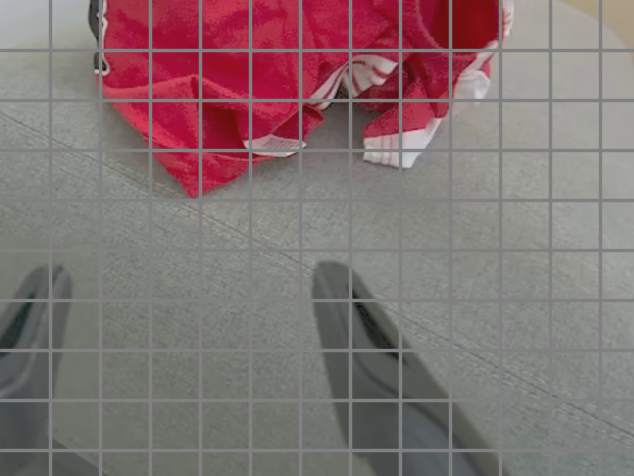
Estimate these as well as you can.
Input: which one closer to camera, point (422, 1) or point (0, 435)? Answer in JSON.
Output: {"value": "point (0, 435)"}
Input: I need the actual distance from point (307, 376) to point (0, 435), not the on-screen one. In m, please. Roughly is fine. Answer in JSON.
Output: {"value_m": 0.26}
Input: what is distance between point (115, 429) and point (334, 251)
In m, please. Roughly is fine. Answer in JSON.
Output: {"value_m": 0.18}
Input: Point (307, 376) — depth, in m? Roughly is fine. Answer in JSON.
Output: {"value_m": 0.32}
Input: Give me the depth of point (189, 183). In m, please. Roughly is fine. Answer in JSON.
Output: {"value_m": 0.33}
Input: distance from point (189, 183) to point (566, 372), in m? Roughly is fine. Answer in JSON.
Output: {"value_m": 0.21}
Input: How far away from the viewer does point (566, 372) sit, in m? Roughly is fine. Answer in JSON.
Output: {"value_m": 0.33}
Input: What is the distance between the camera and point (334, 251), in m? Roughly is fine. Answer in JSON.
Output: {"value_m": 0.33}
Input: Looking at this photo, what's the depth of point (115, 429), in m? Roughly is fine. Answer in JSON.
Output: {"value_m": 0.37}
